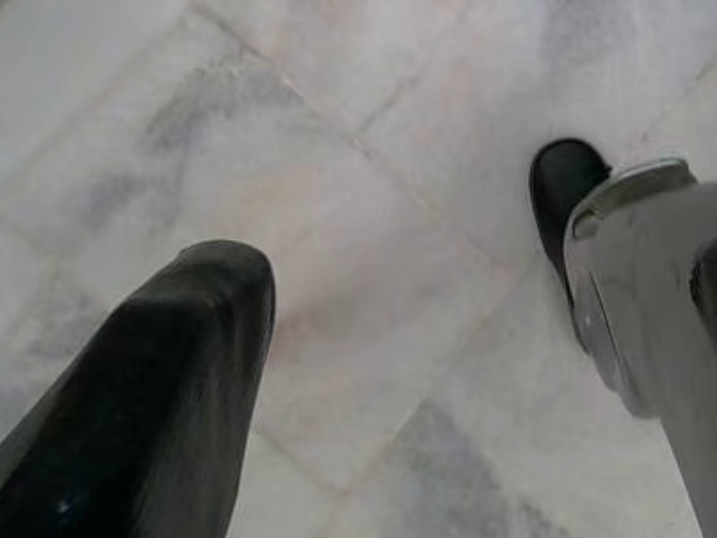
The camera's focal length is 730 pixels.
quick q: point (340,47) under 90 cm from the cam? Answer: Yes.
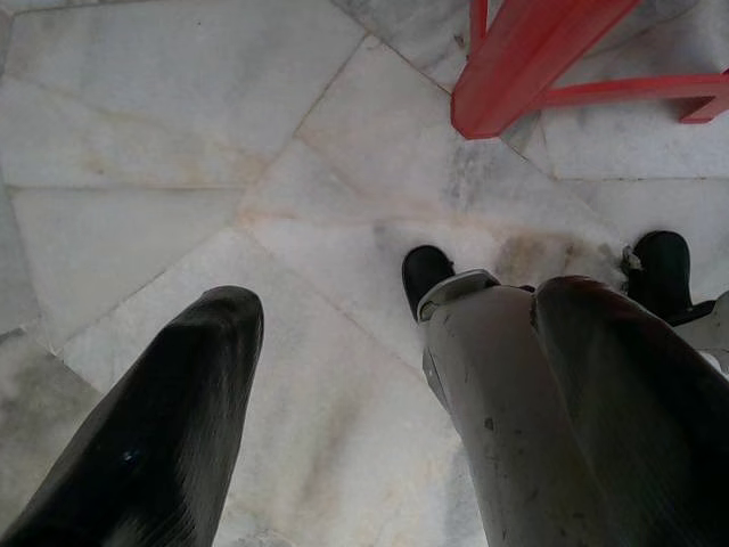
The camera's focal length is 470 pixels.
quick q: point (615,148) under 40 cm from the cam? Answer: No.
